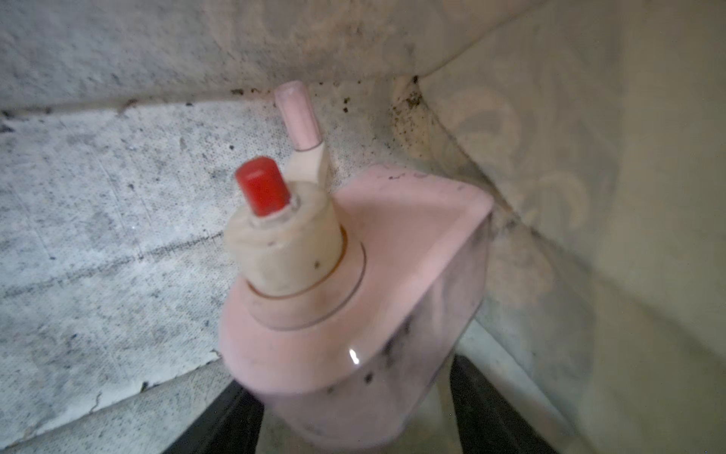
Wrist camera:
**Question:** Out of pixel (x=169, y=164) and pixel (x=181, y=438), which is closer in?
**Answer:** pixel (x=181, y=438)

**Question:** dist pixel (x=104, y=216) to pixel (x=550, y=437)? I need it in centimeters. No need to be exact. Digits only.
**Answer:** 23

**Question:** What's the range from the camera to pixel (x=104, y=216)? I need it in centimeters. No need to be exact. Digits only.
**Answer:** 10

